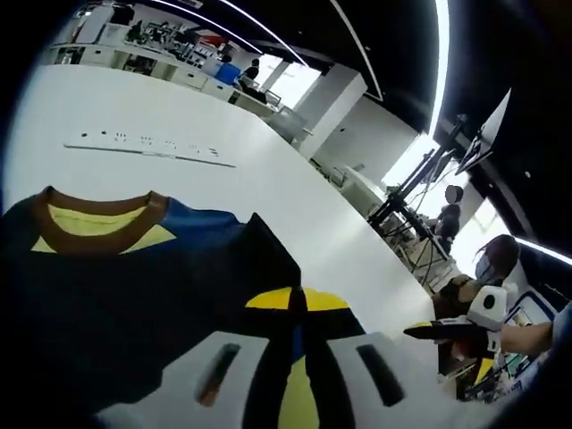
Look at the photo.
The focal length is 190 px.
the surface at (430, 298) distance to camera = 458 millimetres
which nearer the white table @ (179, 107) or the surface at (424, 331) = the surface at (424, 331)
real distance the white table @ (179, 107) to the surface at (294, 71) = 6066 millimetres
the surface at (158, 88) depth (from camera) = 368 millimetres
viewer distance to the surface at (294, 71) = 4796 millimetres
